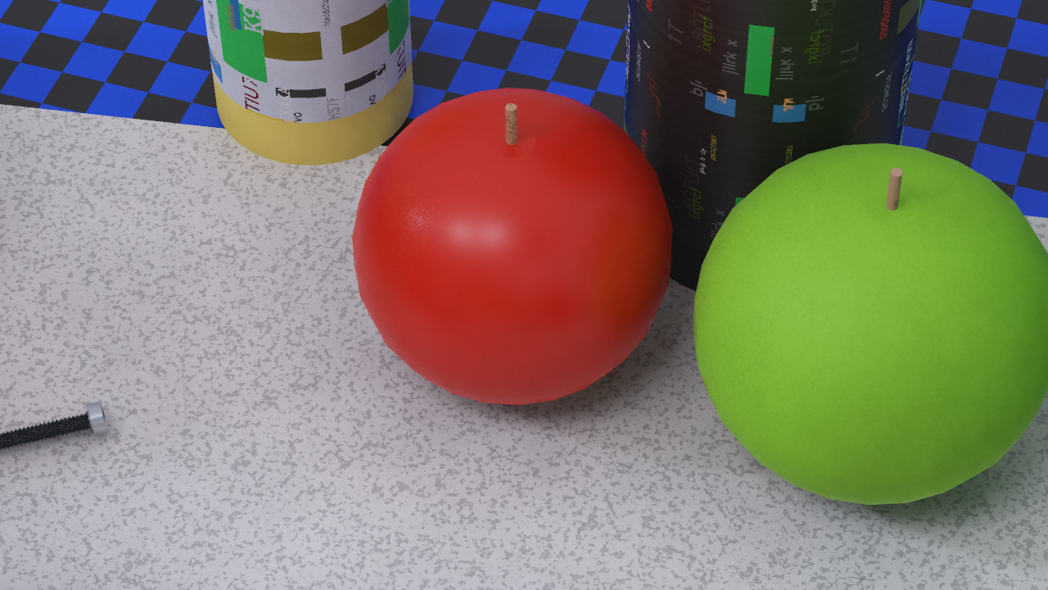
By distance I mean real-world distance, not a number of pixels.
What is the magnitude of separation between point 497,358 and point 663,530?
0.055 metres

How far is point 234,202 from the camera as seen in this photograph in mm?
657

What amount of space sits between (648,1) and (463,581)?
0.440 ft

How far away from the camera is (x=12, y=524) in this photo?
0.591 meters

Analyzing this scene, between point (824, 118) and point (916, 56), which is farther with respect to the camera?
point (916, 56)

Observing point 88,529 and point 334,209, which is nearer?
point 88,529

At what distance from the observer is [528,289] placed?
1.860 ft

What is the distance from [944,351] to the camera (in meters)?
0.543

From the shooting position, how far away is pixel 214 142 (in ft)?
2.202

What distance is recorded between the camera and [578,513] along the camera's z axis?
592 mm

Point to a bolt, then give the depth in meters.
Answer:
(58,428), 0.603 meters

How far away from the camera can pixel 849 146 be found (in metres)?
0.575

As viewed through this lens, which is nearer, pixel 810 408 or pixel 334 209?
pixel 810 408

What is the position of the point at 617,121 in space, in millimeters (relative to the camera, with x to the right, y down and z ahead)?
(24, -44, 677)

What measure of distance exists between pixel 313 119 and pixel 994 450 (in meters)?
0.193

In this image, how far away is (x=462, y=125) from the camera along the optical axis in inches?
22.91

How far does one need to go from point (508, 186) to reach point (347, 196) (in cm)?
9.8

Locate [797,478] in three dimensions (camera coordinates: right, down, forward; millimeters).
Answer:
(59, 39, 569)
